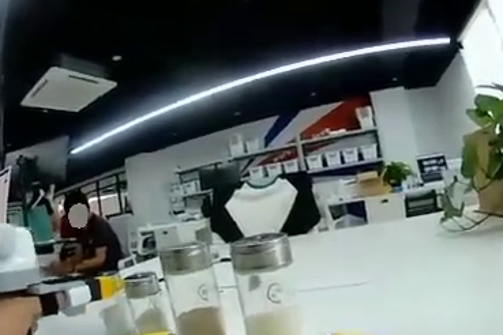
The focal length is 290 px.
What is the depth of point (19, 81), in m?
2.262
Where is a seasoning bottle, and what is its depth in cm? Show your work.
Pixel: (261, 256)
Edge pixels: (241, 306), (295, 296)
Span in the image = √((295 − 241)² + (306 − 296)²) = 55 px
Actual span ≈ 4.9 cm
Distance from the camera = focal length × actual span ÷ span in the image = 290 × 4.9 ÷ 55 = 25.8 cm
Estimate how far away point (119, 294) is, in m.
0.361
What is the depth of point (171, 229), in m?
3.471
